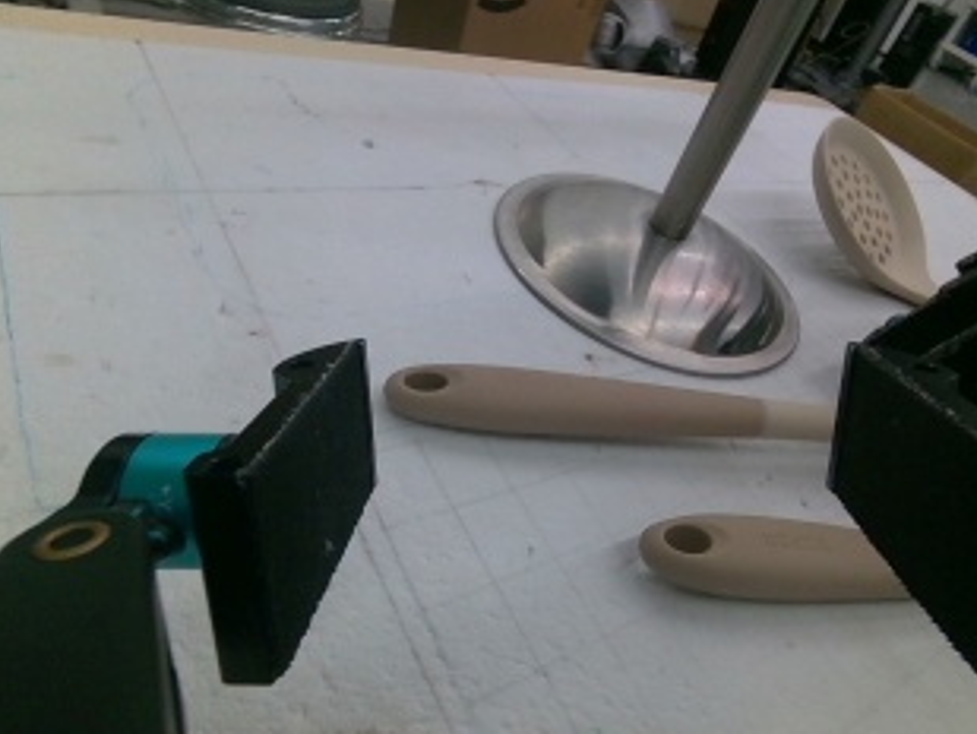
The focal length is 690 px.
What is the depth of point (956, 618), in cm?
7.8
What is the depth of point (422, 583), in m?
0.168
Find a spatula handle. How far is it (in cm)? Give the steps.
Pixel: (479, 397)
Edge pixels: (606, 435), (610, 381)
Apparent size = sqrt((610 - 606)^2 + (435 - 381)^2) = 54 px
True size: about 1.7 cm
Distance from the camera = focal length * true size / apparent size = 690 * 1.7 / 54 = 21.7 cm
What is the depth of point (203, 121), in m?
0.292
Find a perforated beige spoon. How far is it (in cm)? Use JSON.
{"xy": [864, 200], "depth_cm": 39.7}
